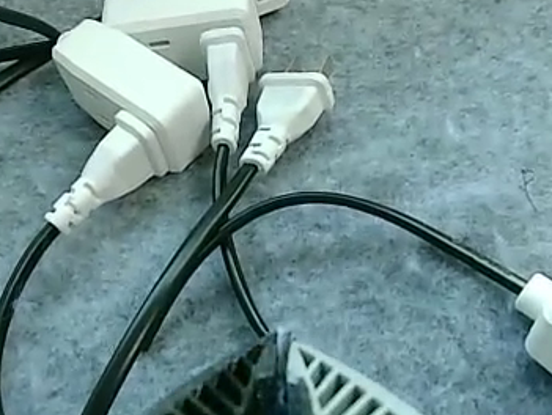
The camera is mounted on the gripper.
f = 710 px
Prompt: Could you check if point (46, 263) is closer to the camera than 50 centimeters? Reply YES or NO.
Response: YES

Prompt: What is the true 3D distance from point (497, 307) to point (285, 129) in centimetres? Leave out the unit.
Response: 8.1

Prompt: Could you estimate how far point (497, 307) is from the camera in centimetres? Leave out the unit.
Response: 18.6

Prompt: So how far is point (272, 312) from point (46, 263) in centimetres? Leave out the unit.
Response: 6.9

